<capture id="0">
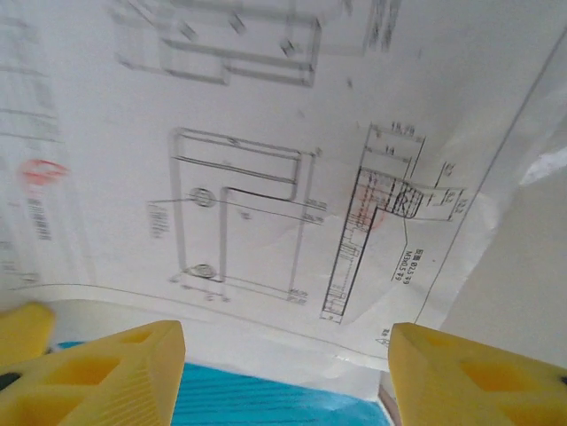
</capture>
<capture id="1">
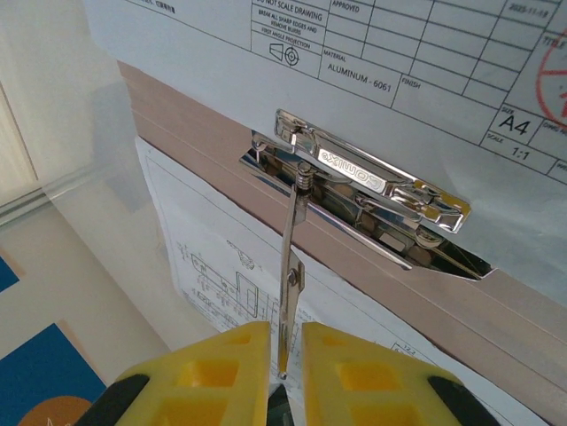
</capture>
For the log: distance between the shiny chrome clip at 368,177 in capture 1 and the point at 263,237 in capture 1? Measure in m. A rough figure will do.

0.08 m.

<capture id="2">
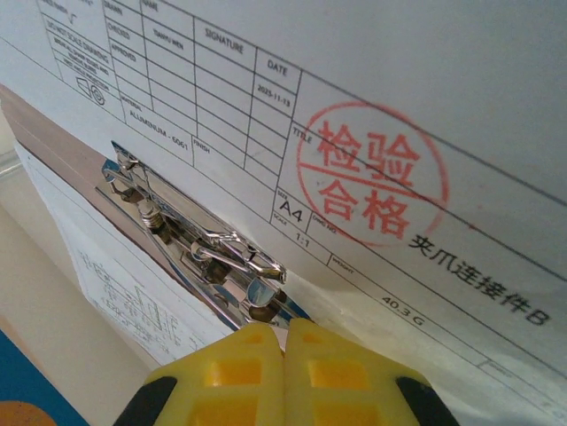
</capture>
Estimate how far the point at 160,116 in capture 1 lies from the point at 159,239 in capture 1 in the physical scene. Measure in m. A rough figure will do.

0.16 m.

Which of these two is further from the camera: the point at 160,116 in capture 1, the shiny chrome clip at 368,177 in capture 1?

The point at 160,116 in capture 1.

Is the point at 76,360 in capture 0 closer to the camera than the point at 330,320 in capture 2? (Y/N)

Y.

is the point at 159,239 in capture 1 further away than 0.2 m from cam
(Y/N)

Y.

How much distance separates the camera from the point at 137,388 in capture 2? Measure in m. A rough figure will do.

0.67 m.

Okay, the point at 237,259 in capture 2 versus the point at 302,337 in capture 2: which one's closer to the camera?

The point at 302,337 in capture 2.

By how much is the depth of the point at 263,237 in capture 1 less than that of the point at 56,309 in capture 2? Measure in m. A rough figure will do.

0.47 m.

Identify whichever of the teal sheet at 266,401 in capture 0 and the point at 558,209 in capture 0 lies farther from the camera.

The teal sheet at 266,401 in capture 0.

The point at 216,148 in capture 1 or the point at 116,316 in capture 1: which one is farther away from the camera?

The point at 116,316 in capture 1.

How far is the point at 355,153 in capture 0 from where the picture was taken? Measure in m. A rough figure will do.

0.11 m.

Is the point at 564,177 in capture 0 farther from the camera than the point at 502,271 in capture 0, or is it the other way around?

The point at 502,271 in capture 0.

